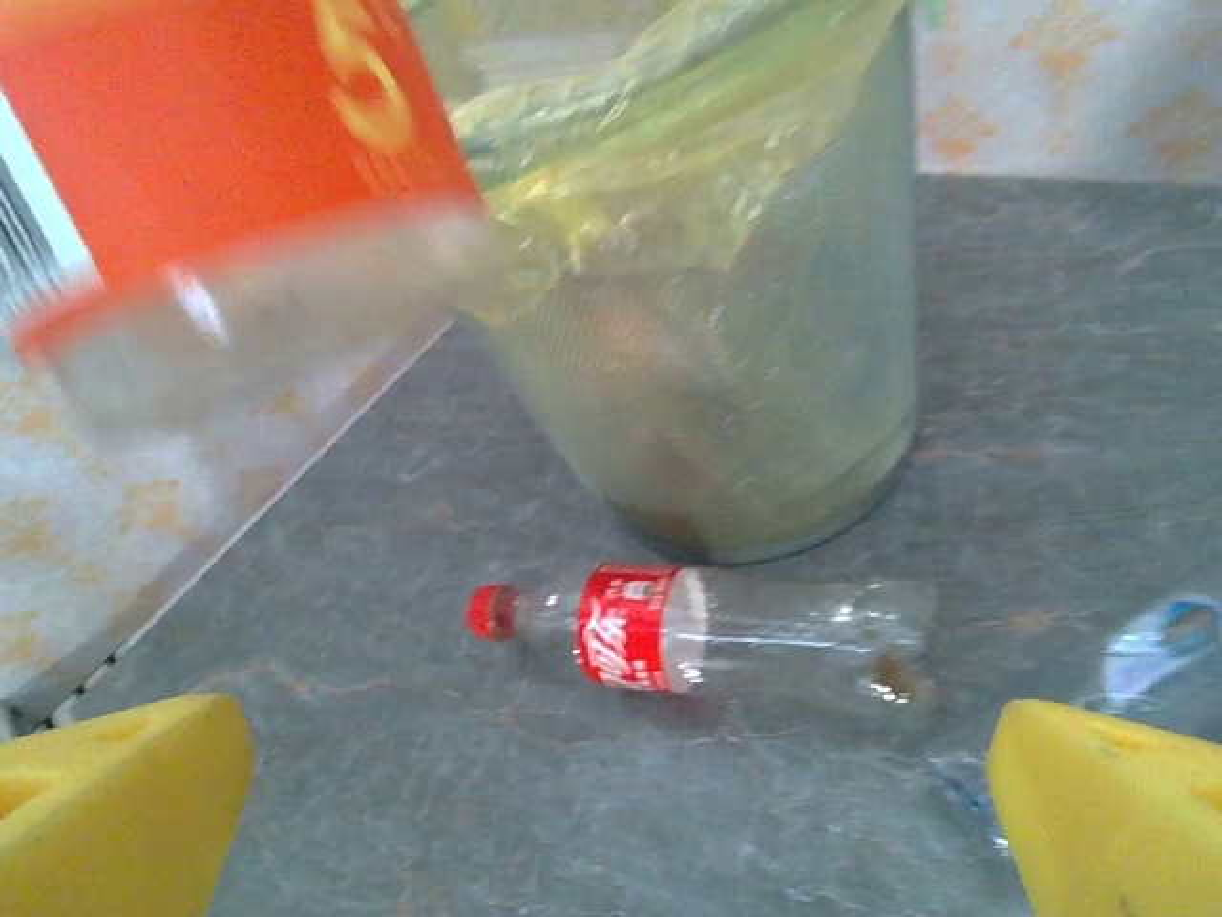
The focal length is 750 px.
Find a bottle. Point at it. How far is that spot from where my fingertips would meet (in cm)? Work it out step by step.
Where the fingertips would meet: at (621, 733), depth ≈ 9.3 cm
Bottle: at (697, 631), depth ≈ 34.8 cm
Ahead = object depth - fingertip depth = 34.8 - 9.3 = 25.5 cm
Right of the fingertips ≈ 3.7 cm
Down from the fingertips ≈ 4.8 cm
Distance = √(ahead² + right² + down²) = √(25.5² + 3.7² + 4.8²) = 26.2 cm
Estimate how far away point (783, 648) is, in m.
0.346
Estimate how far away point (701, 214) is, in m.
0.234
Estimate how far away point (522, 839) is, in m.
0.364
